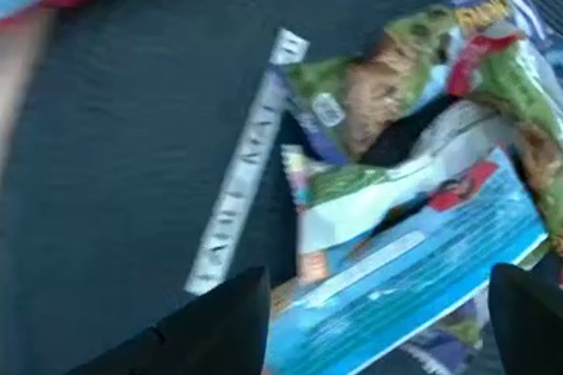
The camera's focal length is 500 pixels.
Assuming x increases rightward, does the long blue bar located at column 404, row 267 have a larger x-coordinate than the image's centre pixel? yes
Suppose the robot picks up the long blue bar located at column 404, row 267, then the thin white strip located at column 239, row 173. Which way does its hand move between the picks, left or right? left
